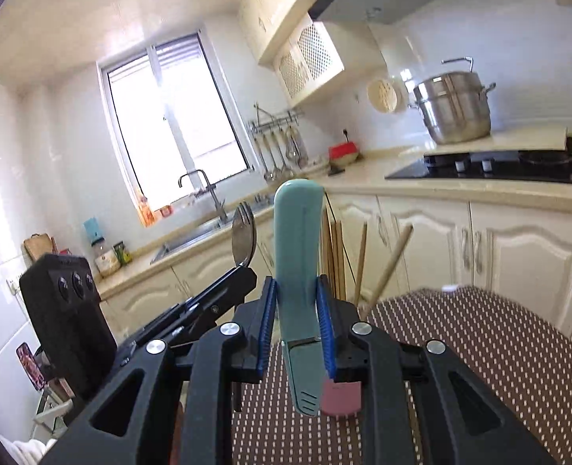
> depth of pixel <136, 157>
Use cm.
144.1 cm
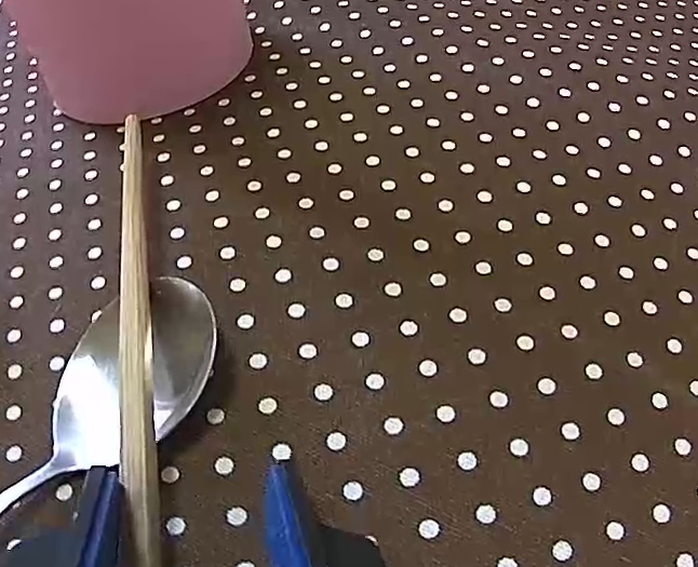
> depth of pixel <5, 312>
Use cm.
16.7 cm
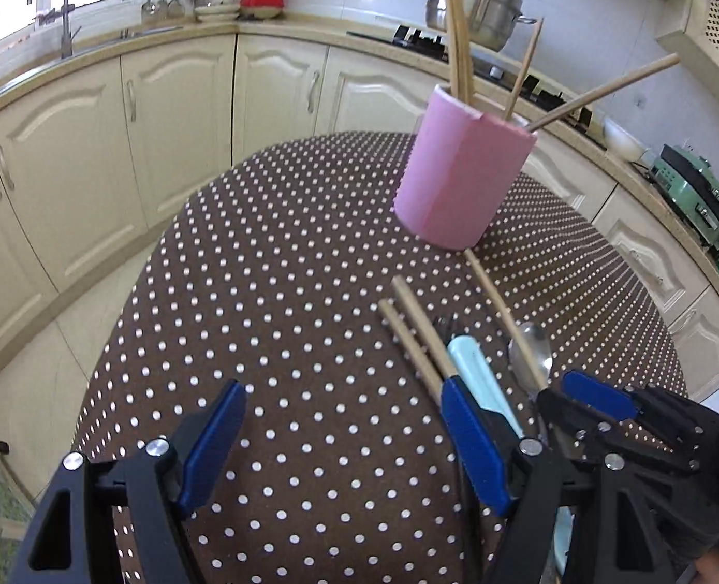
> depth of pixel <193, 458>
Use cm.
6.7 cm
